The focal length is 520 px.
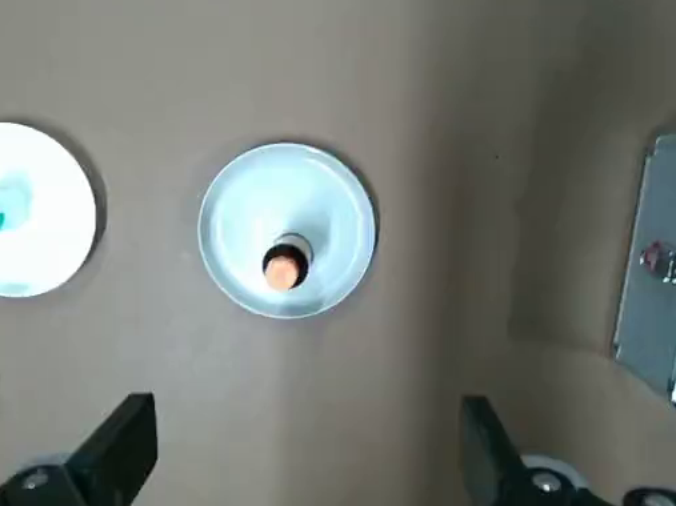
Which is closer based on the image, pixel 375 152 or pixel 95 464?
pixel 95 464

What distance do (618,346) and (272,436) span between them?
39.7 centimetres

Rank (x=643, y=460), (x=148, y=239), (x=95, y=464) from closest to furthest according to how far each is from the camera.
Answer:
1. (x=95, y=464)
2. (x=148, y=239)
3. (x=643, y=460)

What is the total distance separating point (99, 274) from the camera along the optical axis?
0.570 metres

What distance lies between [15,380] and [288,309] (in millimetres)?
330

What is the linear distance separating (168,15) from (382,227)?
12.26 inches

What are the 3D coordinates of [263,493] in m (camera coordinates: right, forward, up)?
(-0.088, 0.616, -0.283)

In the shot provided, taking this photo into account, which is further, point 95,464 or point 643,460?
point 643,460

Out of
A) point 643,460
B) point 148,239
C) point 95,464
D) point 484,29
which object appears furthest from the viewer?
point 643,460

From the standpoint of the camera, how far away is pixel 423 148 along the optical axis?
0.543 m

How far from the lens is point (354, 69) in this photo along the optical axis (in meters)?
0.528

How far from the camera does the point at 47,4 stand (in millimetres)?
519

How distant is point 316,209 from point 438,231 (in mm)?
133

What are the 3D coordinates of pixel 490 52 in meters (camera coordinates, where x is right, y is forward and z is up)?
(0.157, 0.524, 0.207)

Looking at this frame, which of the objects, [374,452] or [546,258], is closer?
[546,258]

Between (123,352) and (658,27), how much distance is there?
670mm

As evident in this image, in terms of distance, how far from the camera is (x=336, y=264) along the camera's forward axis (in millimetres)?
559

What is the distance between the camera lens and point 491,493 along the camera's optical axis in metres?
0.108

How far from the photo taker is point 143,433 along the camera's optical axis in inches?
5.22

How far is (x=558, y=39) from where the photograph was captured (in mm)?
521

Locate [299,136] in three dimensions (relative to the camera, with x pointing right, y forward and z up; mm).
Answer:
(-41, 541, 123)

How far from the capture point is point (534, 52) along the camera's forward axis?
0.524m

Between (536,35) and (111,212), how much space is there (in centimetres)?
48.5
